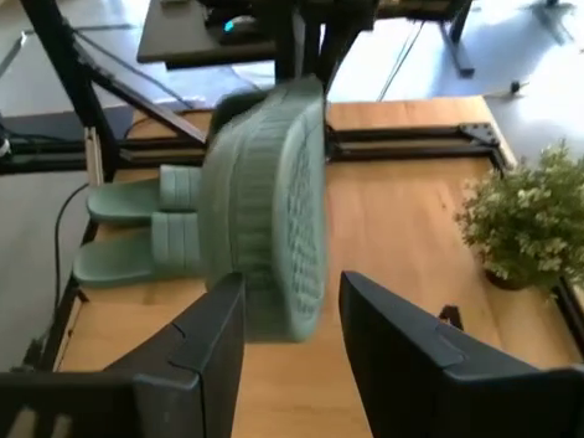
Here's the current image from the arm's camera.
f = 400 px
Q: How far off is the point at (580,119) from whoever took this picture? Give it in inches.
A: 86.3 inches
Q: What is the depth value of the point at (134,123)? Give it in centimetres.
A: 81.6 centimetres
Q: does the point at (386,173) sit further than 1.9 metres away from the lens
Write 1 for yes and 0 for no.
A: 0
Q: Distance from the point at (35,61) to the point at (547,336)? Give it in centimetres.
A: 310.3 centimetres
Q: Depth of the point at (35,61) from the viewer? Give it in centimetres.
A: 254.1 centimetres
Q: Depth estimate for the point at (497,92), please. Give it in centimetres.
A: 232.7 centimetres
